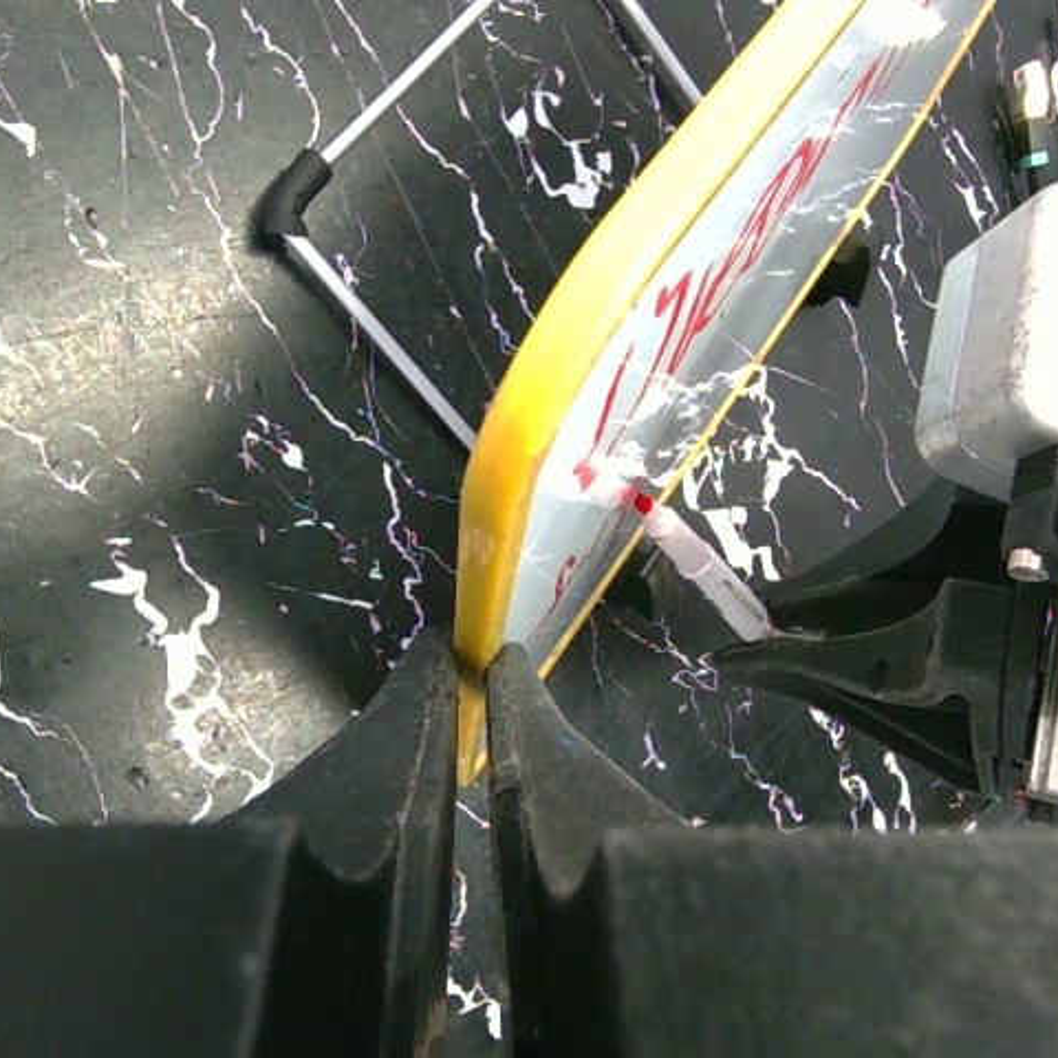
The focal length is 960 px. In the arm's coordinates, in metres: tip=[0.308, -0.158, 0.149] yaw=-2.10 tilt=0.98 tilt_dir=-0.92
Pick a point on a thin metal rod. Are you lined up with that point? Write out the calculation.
Thin metal rod: at (305, 252)
Going straight down, the gripper lands at: (241, 600)
Error right in the image ≈ 0.016 m
Error up in the image ≈ 0.097 m
Image right, in the arm's axes = (cos(yaw), sin(yaw)) = (cos(-2.10), sin(-2.10)) = (-0.505, -0.863)
Image up, in the arm's axes = (-sin(yaw), cos(yaw)) = (0.863, -0.505)
Move = error right × image right + error up × image up = 0.016 × (-0.505, -0.863) + 0.097 × (0.863, -0.505) = (0.076, -0.063) m
Target = tip + move = (0.308, -0.158) + (0.076, -0.063) = (0.384, -0.221) m
Distance to move = √(0.076² + (-0.063)²) = 0.099 m
Lined up (within 0.02 m)? 0.099 ≥ 0.02, so no
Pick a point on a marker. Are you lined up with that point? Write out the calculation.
Marker: at (752, 611)
Going straight down, the gripper lands at: (241, 600)
Error right in the image ≈ 0.123 m
Error up in the image ≈ -0.002 m
Image right, in the arm's axes = (cos(yaw), sin(yaw)) = (cos(-2.10), sin(-2.10)) = (-0.505, -0.863)
Image up, in the arm's axes = (-sin(yaw), cos(yaw)) = (0.863, -0.505)
Move = error right × image right + error up × image up = 0.123 × (-0.505, -0.863) + (-0.002) × (0.863, -0.505) = (-0.064, -0.105) m
Target = tip + move = (0.308, -0.158) + (-0.064, -0.105) = (0.244, -0.263) m
Distance to move = √((-0.064)² + (-0.105)²) = 0.123 m
Lined up (within 0.02 m)? 0.123 ≥ 0.02, so no
